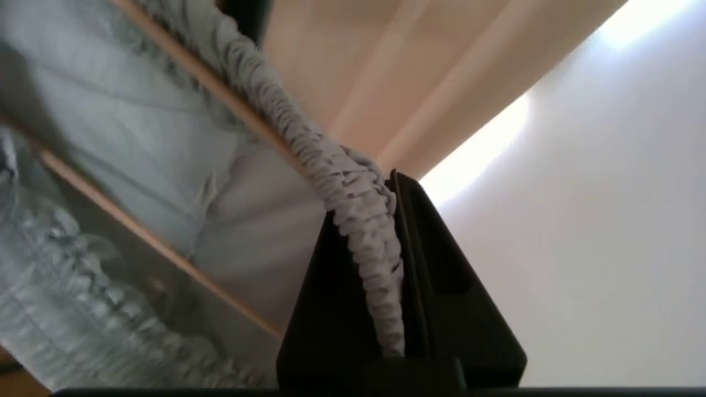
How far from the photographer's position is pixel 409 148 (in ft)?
3.344
